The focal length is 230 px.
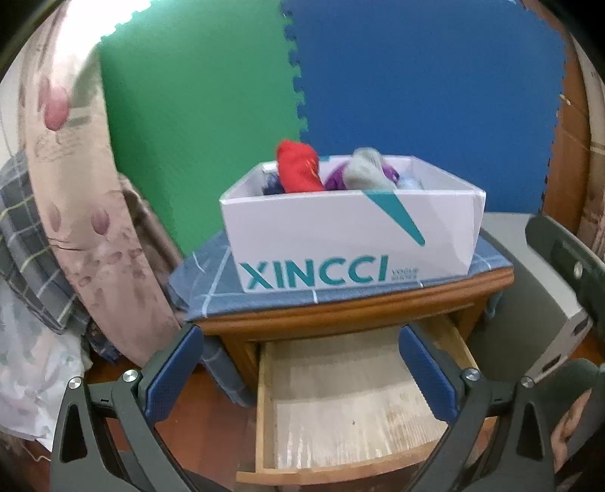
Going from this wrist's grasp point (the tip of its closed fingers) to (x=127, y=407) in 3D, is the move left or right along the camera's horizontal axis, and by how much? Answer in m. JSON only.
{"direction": "left", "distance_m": 0.054}

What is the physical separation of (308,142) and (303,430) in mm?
639

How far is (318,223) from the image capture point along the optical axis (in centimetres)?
21.9

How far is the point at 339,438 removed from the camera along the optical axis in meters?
0.288

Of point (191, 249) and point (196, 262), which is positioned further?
point (191, 249)

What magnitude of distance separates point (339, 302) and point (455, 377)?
19.0 cm

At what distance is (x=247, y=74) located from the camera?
44.9 cm

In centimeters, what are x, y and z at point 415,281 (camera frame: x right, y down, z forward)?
(13.8, 2.9, 25.7)

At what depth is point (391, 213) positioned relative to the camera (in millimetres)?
209

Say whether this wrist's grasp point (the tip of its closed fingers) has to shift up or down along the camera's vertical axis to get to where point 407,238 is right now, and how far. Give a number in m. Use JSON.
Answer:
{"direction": "up", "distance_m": 0.054}

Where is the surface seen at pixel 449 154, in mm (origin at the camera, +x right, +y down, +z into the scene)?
(436, -300, 534)

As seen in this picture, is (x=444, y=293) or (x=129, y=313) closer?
(x=444, y=293)

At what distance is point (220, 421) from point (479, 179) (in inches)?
42.95

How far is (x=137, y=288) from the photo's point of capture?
53.9 centimetres

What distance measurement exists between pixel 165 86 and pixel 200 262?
53.0 centimetres

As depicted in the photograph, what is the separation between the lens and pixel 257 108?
0.510 m

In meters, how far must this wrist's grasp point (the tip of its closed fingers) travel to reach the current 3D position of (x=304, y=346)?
0.357

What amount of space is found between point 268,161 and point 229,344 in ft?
1.565

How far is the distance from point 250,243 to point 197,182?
20.01 inches

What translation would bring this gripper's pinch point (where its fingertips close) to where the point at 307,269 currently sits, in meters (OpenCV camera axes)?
(0.007, -0.022, 0.119)

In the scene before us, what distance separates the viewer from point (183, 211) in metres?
0.661

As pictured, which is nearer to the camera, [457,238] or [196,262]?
[457,238]

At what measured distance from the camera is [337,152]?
57.1 cm

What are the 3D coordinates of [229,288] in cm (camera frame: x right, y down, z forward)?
(-9.0, 3.9, 28.2)

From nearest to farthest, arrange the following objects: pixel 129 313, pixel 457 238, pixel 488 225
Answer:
pixel 457 238, pixel 488 225, pixel 129 313

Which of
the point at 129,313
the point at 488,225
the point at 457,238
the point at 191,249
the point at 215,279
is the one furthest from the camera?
the point at 191,249

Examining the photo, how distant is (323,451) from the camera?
270mm
